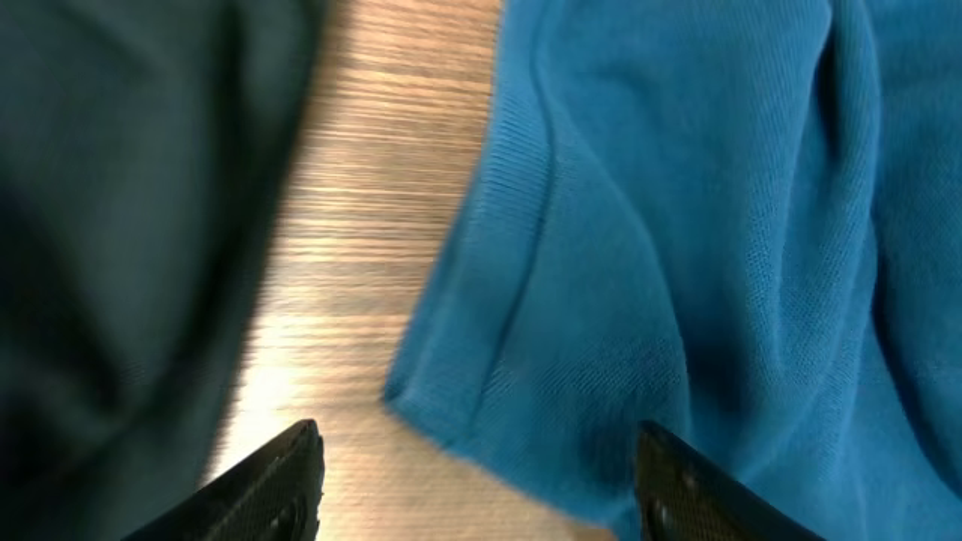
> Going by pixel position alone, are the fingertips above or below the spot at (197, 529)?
Above.
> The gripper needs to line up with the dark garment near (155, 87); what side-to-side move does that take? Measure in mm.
65 mm to the left.
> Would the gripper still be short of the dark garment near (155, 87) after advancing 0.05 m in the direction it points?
No.
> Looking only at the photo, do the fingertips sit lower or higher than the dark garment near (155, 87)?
Lower.
